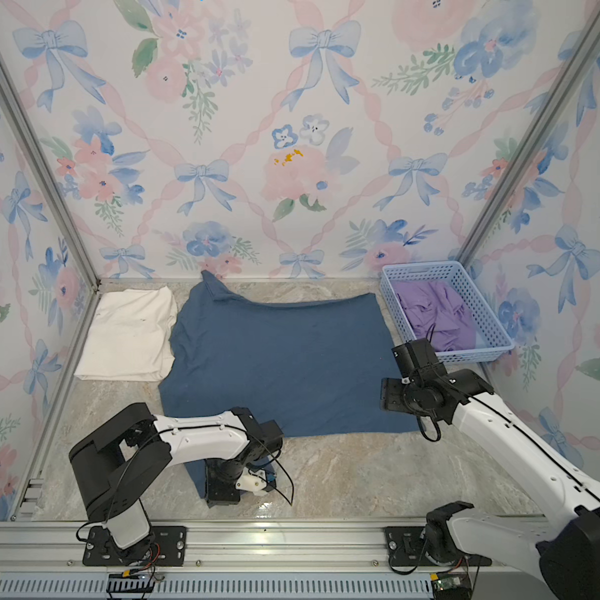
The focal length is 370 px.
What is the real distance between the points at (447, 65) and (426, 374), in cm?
66.5
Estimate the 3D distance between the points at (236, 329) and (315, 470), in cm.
45.3
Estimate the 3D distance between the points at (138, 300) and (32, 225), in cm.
34.5
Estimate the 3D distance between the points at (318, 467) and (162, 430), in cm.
50.1
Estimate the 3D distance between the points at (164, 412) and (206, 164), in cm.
64.5
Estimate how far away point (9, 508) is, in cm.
84.8
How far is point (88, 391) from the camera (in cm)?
98.2
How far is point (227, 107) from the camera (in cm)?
85.9
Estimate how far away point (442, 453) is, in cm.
88.6
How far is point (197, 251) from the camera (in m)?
1.180
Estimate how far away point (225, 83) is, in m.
0.823
